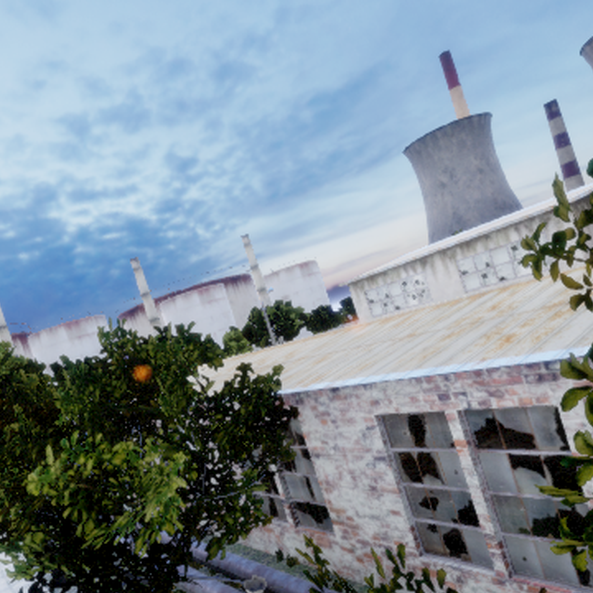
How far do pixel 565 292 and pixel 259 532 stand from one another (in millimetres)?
10782

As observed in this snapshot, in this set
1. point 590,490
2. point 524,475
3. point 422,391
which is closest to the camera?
point 590,490

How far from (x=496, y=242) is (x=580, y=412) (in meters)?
26.2

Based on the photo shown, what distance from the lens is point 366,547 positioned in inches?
476

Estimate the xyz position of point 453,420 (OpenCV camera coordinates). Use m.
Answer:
(2.75, 2.28, 9.58)

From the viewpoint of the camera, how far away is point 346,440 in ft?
38.8

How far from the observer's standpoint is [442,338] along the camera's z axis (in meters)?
11.8

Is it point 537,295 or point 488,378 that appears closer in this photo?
point 488,378

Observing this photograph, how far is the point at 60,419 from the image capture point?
10233mm

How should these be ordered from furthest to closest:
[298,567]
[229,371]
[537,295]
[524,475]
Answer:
[229,371] → [524,475] → [298,567] → [537,295]

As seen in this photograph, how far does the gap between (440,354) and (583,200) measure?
24.5m

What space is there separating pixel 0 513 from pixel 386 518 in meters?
7.85

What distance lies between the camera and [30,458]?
7.61 m

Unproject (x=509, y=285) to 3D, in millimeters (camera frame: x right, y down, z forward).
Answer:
(5516, -150, 14771)

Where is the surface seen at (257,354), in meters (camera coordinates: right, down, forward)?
(-1.75, 2.67, 22.77)

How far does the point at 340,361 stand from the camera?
13888 mm

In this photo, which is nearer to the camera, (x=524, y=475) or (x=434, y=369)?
(x=434, y=369)

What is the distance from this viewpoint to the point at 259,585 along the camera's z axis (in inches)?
279

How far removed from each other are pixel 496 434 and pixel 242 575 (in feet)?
40.9

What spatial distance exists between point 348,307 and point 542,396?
72.9 meters

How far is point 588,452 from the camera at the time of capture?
229 centimetres

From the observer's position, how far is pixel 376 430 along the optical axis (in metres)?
11.1

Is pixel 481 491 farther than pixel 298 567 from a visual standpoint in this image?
No
